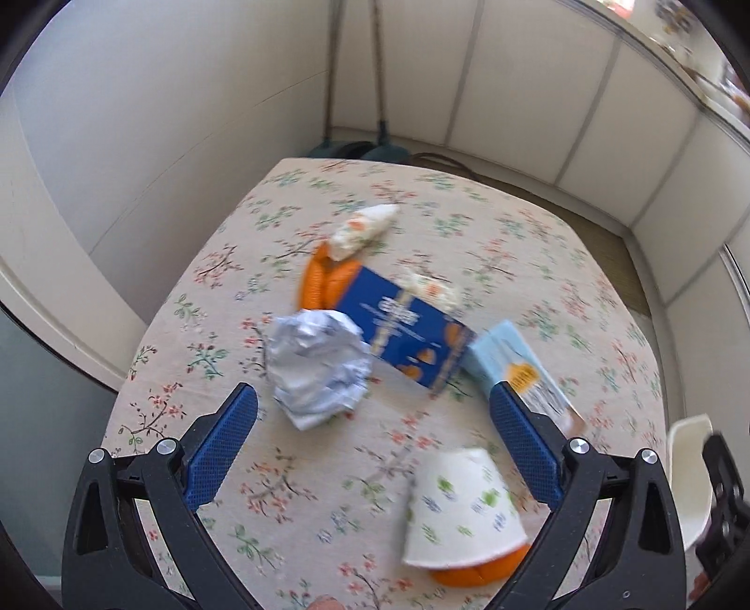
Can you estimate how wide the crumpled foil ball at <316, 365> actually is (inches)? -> 2.7 inches
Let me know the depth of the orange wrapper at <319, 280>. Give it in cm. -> 24.3 centimetres
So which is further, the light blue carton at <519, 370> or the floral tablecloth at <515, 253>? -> the floral tablecloth
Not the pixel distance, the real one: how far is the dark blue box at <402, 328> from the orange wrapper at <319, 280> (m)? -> 0.083 metres
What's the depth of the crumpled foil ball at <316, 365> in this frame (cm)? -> 16.7 centimetres
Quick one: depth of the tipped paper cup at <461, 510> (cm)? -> 14.0 centimetres
